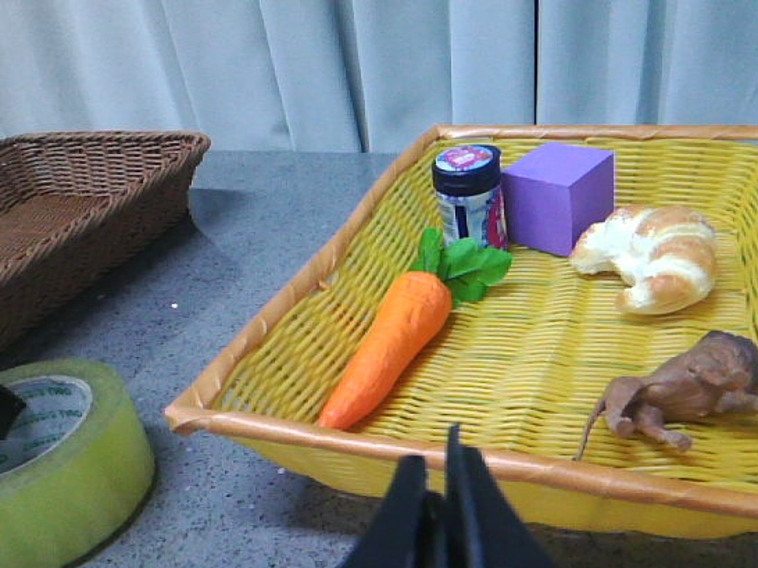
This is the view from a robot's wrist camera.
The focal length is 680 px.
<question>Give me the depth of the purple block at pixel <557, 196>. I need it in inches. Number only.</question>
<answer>19.0</answer>
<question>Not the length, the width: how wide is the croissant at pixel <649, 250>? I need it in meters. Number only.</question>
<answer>0.097</answer>
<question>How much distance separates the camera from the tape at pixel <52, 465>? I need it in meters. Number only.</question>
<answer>0.305</answer>
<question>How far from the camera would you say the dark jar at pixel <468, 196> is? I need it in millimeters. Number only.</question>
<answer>469</answer>
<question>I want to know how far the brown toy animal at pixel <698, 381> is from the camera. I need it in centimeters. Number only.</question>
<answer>33.3</answer>
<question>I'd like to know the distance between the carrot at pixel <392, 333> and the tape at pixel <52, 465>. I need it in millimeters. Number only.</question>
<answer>178</answer>
